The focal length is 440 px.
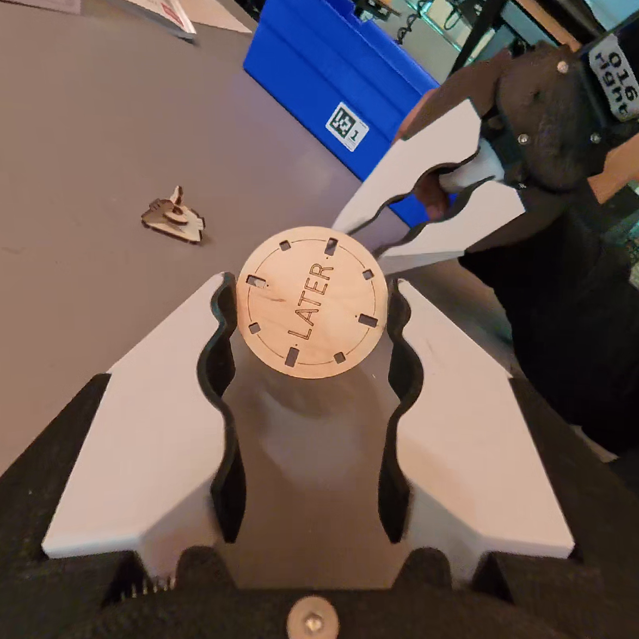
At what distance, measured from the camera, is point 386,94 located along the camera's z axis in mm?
424

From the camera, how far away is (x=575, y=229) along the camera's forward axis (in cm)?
30.9

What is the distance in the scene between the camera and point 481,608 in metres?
0.051

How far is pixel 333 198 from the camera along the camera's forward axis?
40.4cm

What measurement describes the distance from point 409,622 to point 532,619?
0.048 feet

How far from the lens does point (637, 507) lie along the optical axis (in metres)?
0.067

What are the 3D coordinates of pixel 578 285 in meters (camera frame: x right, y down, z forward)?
(0.188, -0.025, 0.319)

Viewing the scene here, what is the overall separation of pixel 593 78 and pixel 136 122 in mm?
267

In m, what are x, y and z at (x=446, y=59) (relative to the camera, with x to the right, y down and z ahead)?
(1.337, -2.748, 4.660)

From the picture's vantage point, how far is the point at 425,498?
0.068 metres

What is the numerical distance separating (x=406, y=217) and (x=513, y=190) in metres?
0.246

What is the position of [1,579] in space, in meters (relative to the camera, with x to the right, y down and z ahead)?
(-0.042, 0.034, 0.057)

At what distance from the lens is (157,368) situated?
0.095m

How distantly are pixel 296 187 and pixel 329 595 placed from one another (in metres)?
0.351

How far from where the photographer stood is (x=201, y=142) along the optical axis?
12.69 inches

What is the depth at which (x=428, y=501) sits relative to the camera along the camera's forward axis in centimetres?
6.8
